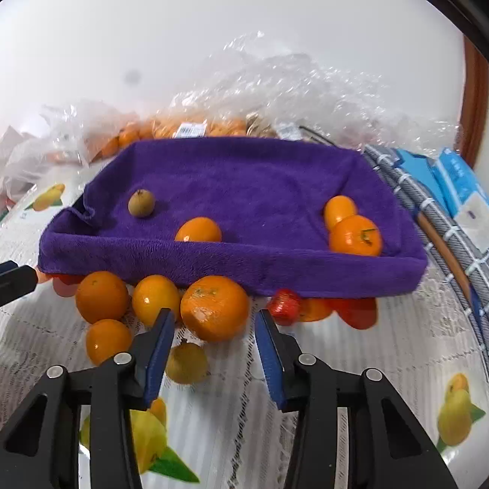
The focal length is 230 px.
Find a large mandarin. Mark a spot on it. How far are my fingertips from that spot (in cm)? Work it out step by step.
Where the fingertips would meet: at (215, 319), depth: about 12.9 cm
Large mandarin: at (214, 307), depth: about 12.5 cm
Ahead = object depth - fingertip depth = 12.5 - 12.9 = -0.4 cm
Right of the fingertips: about 0.0 cm
Down from the fingertips: about -0.8 cm
Total distance = sqrt(ahead^2 + right^2 + down^2) = sqrt((-0.4)^2 + 0.0^2 + (-0.8)^2) = 0.9 cm
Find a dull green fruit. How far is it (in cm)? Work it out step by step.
Pixel: (141, 203)
Edge pixels: (137, 218), (146, 189)
Size in pixels = sqrt((146 - 137)^2 + (218 - 189)^2) = 30 px
Physical size: about 2.9 cm
Distance from the camera = focal length * physical size / size in pixels = 230 * 2.9 / 30 = 22.2 cm
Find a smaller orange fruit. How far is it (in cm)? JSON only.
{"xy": [155, 299], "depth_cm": 13.5}
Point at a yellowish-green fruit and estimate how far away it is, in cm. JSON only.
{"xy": [186, 363], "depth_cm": 11.5}
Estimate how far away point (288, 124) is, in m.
0.306
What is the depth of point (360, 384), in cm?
6.1
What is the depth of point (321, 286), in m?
0.146
